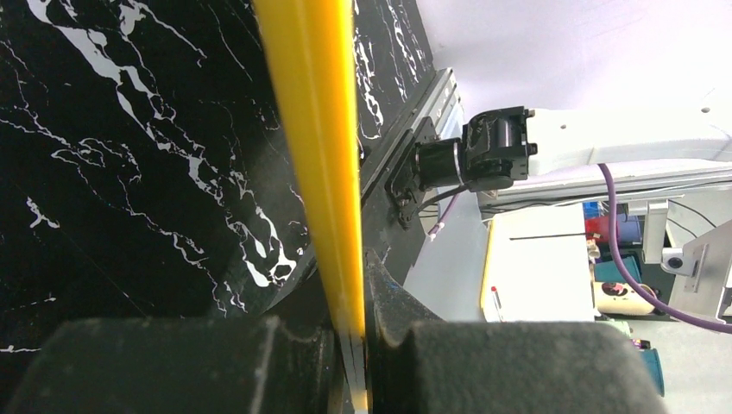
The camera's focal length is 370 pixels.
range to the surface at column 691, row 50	563 millimetres
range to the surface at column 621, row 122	386 millimetres
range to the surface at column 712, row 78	579 millimetres
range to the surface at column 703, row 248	753 millimetres
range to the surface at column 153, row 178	201 millimetres
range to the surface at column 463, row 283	665 millimetres
